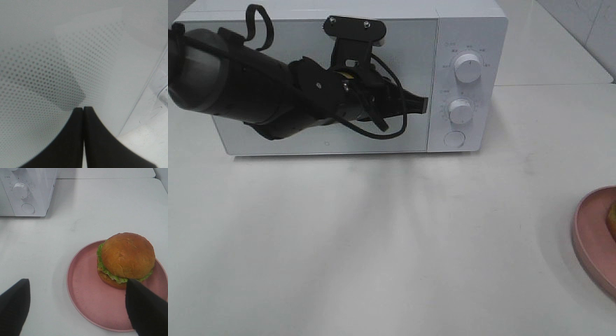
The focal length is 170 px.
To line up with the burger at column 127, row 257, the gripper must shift right.
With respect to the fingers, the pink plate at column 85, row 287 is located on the right.
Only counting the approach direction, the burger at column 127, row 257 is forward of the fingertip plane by 0.174 m.
